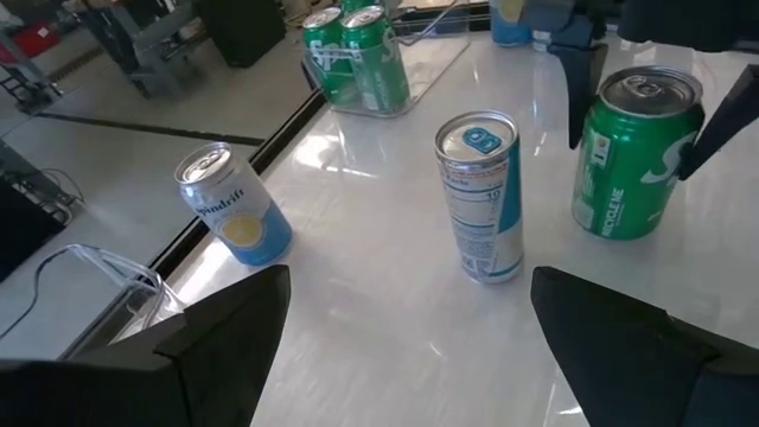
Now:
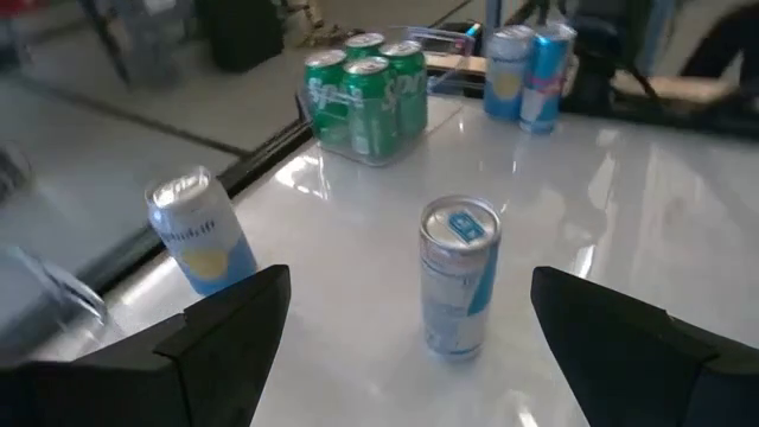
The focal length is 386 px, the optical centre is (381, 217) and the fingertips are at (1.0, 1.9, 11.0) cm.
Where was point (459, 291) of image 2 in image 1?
[486, 206]
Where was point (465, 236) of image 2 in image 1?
[483, 149]
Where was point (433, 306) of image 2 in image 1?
[463, 229]
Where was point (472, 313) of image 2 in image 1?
[504, 229]
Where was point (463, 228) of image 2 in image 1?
[479, 141]
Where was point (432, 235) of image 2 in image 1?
[448, 154]
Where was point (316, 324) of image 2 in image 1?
[356, 273]
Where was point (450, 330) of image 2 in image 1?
[484, 251]
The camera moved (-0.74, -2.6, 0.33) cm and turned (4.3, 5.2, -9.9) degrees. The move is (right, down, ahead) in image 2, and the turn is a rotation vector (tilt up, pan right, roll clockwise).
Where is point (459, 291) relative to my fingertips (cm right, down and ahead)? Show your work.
Match in image 1: (486, 206)
Lens distortion: small
Corrected for the turn = (486, 206) rotated by (-4.3, -5.2, 9.9) degrees = (447, 250)
Disparity in y = 250 - 291 = -41 px
Pixels from centre = 250 - 217 = 33 px
Depth = (focal length · move down - pixels from centre · move ahead) / disparity = (386 · (-2.6) - 33 · 0.33) / (-41) = (-1003.6 - 10.89) / (-41) = -1014.49 / (-41) = 24.7 cm
Right of the camera = (x - centre x) · depth / focal length = (459 - 381) · 24.7 / 386 = 5.0 cm
Down from the camera = (y - centre y) · depth / focal length = (291 - 217) · 24.7 / 386 = 4.7 cm
From the fingertips = (right, down, depth) - fingertips = (5.0, 4.7, 24.7) - (1.0, 1.9, 11.0) = (4.0, 2.8, 13.7) cm
If I closed now, would that point be between the fingertips? no
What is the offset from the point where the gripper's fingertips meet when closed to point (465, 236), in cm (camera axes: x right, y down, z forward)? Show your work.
Match in image 1: (483, 149)
Lens distortion: small
Corrected for the turn = (483, 149) rotated by (-4.3, -5.2, 9.9) degrees = (453, 194)
Disparity in y = 194 - 236 = -42 px
Pixels from centre = 194 - 217 = -23 px
Depth = (focal length · move down - pixels from centre · move ahead) / disparity = (386 · (-2.6) - (-23) · 0.33) / (-42) = (-1003.6 - (-7.59)) / (-42) = -996.01 / (-42) = 23.7 cm
Right of the camera = (x - centre x) · depth / focal length = (465 - 381) · 23.7 / 386 = 5.2 cm
Down from the camera = (y - centre y) · depth / focal length = (236 - 217) · 23.7 / 386 = 1.2 cm
From the fingertips = (right, down, depth) - fingertips = (5.2, 1.2, 23.7) - (1.0, 1.9, 11.0) = (4.2, -0.7, 12.7) cm
If I closed now, would that point be between the fingertips? no
